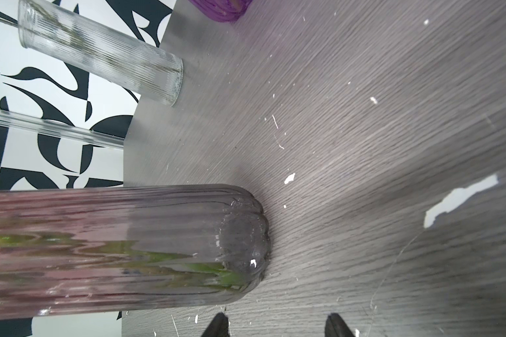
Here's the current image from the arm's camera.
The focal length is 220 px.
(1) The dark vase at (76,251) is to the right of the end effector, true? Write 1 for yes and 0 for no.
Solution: 0
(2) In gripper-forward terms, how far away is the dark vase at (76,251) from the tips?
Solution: 4.7 cm
